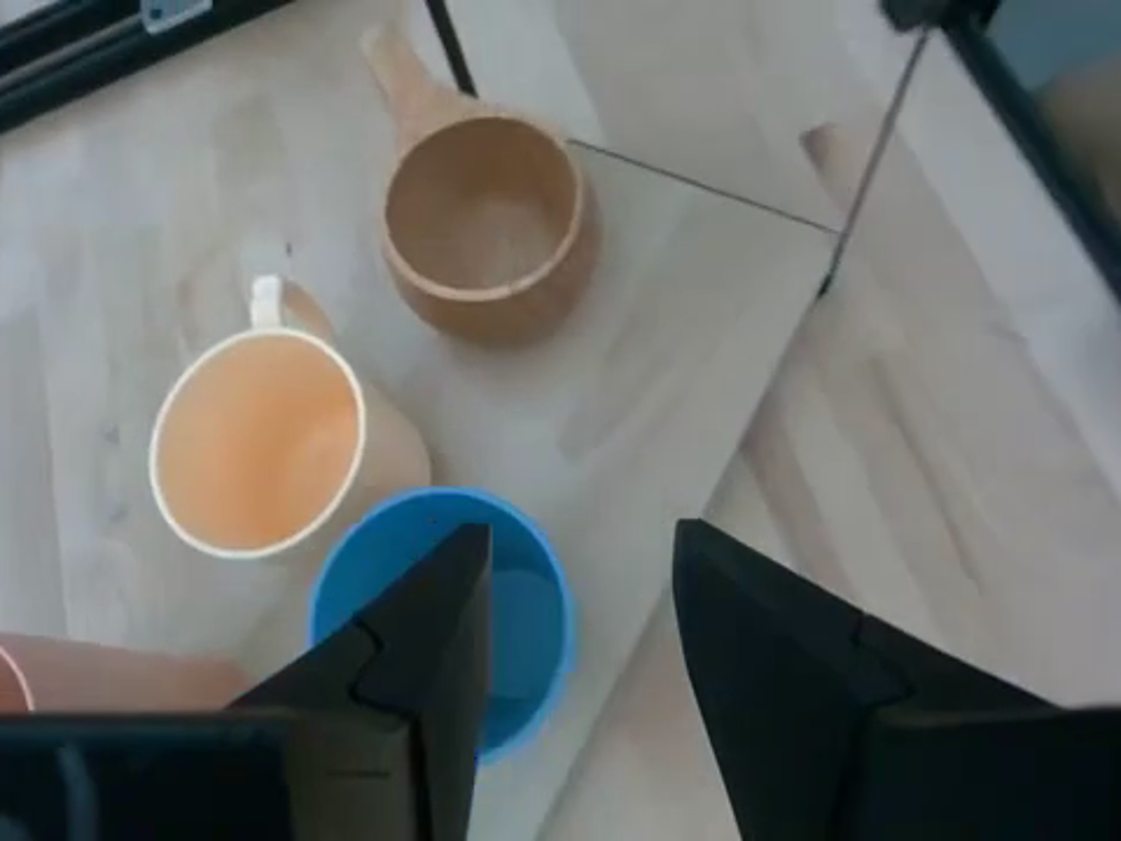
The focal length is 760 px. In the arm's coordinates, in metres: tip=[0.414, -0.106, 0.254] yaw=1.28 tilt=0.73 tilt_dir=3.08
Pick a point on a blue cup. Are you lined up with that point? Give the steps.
Blue cup: at (405, 526)
Where the gripper would land if lowered vertically: (655, 661)
Error right in the image ≈ -0.071 m
Error up in the image ≈ 0.034 m
Image right, in the arm's axes = (cos(yaw), sin(yaw)) = (cos(1.28), sin(1.28)) = (0.287, 0.958)
Image up, in the arm's axes = (-sin(yaw), cos(yaw)) = (-0.958, 0.287)
Move = error right × image right + error up × image up = -0.071 × (0.287, 0.958) + 0.034 × (-0.958, 0.287) = (-0.053, -0.058) m
New position = tip + move = (0.414, -0.106) + (-0.053, -0.058) = (0.361, -0.164) m
Length of the move = √((-0.053)² + (-0.058)²) = 0.079 m
Lined up (within 0.02 m)? 0.079 ≥ 0.02, so no
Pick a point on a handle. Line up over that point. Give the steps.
Handle: at (426, 106)
Where the gripper would land if lowered vertically: (655, 661)
Error right in the image ≈ -0.077 m
Error up in the image ≈ 0.220 m
Image right, in the arm's axes = (cos(yaw), sin(yaw)) = (cos(1.28), sin(1.28)) = (0.287, 0.958)
Image up, in the arm's axes = (-sin(yaw), cos(yaw)) = (-0.958, 0.287)
Move = error right × image right + error up × image up = -0.077 × (0.287, 0.958) + 0.220 × (-0.958, 0.287) = (-0.233, -0.011) m
New position = tip + move = (0.414, -0.106) + (-0.233, -0.011) = (0.181, -0.117) m
Length of the move = √((-0.233)² + (-0.011)²) = 0.233 m
Lined up already (within 0.02 m)? 0.233 ≥ 0.02, so no
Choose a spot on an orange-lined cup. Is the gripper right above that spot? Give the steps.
Orange-lined cup: at (286, 447)
Where the gripper would land if lowered vertically: (655, 661)
Error right in the image ≈ -0.152 m
Error up in the image ≈ 0.088 m
Image right, in the arm's axes = (cos(yaw), sin(yaw)) = (cos(1.28), sin(1.28)) = (0.287, 0.958)
Image up, in the arm's axes = (-sin(yaw), cos(yaw)) = (-0.958, 0.287)
Move = error right × image right + error up × image up = -0.152 × (0.287, 0.958) + 0.088 × (-0.958, 0.287) = (-0.128, -0.120) m
New position = tip + move = (0.414, -0.106) + (-0.128, -0.120) = (0.286, -0.226) m
Length of the move = √((-0.128)² + (-0.120)²) = 0.175 m
Lined up (within 0.02 m)? 0.175 ≥ 0.02, so no
